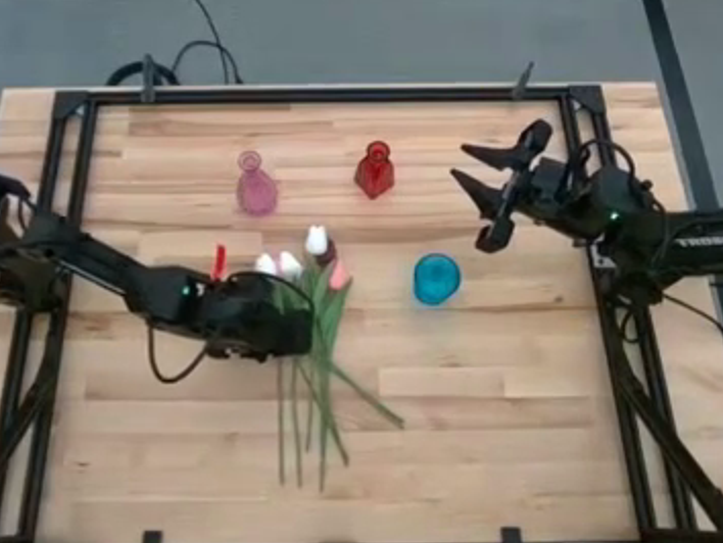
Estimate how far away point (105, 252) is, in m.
0.734
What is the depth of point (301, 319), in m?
0.878
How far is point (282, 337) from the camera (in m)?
0.882
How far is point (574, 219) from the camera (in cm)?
84.5
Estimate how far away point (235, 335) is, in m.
0.792
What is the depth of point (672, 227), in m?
0.818
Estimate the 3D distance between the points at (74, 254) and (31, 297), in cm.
24.1
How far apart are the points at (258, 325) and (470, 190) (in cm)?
32.9
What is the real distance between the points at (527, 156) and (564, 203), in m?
0.077
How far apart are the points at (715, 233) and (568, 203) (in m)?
0.170
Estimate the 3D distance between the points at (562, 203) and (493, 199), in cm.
9.1
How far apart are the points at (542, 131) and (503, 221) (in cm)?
13.7
